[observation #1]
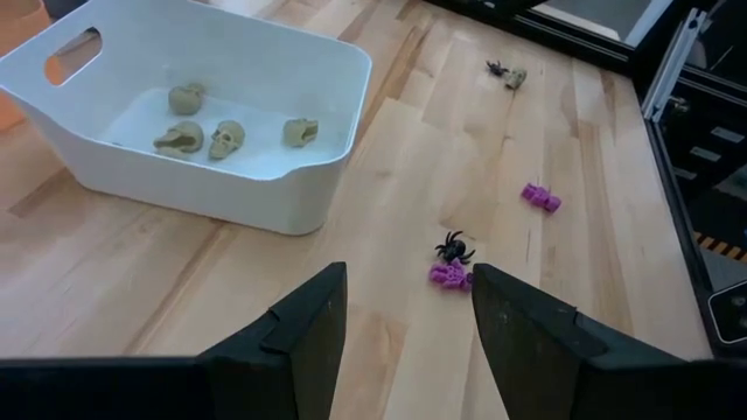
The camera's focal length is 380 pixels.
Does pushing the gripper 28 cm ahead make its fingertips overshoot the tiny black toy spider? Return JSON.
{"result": true}
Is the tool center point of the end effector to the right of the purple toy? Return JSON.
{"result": false}
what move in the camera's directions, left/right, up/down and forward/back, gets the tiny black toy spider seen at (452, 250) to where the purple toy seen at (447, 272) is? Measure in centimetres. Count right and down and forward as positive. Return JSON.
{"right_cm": -0.7, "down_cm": 1.4, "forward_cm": -1.7}
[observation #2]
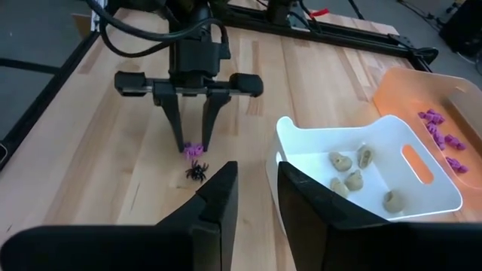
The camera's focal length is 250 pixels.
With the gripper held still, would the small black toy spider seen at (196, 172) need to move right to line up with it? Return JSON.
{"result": true}
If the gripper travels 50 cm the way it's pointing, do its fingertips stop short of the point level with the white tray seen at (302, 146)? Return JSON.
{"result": false}
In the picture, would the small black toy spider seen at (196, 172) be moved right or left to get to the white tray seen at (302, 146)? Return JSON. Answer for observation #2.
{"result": "right"}
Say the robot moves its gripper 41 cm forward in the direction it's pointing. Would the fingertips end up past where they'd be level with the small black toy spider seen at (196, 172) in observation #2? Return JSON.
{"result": true}
